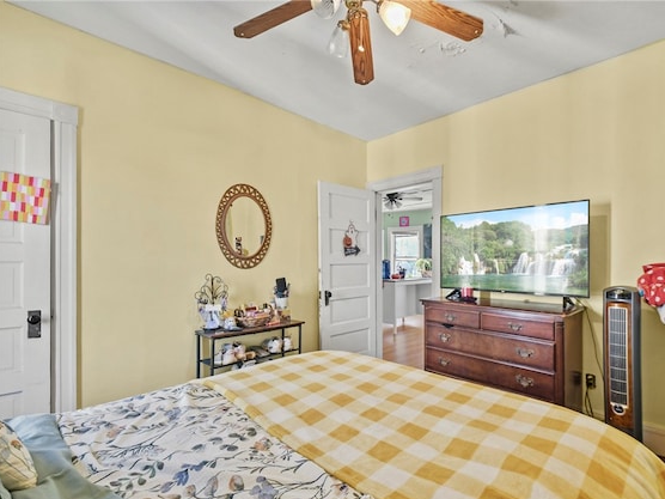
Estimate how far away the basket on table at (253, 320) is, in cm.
284.6
